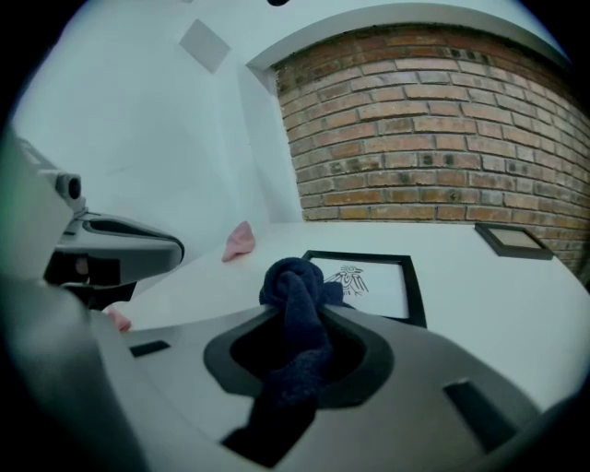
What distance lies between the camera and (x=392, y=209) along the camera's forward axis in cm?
45.0

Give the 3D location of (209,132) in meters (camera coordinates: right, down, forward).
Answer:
(-0.343, -0.394, 0.400)

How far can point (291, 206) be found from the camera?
59.2cm

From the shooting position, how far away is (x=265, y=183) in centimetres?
46.9

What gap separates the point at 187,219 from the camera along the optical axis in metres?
0.376

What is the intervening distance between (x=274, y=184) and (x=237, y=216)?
197 mm

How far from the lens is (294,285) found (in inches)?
3.91

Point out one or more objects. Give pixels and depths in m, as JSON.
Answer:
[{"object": "dark blue cloth", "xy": [293, 289], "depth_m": 0.097}]

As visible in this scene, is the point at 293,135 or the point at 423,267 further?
the point at 293,135

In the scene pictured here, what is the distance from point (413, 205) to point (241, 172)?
62.5 centimetres

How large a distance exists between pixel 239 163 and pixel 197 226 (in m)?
0.265

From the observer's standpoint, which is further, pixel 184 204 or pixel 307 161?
pixel 307 161

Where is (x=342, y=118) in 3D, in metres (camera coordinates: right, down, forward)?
(0.152, -0.421, 0.399)

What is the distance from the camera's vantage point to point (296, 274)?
4.40 inches

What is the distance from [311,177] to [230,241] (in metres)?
0.411

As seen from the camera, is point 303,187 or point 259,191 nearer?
point 259,191

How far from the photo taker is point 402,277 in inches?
5.29

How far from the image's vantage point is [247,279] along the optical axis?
0.206 m
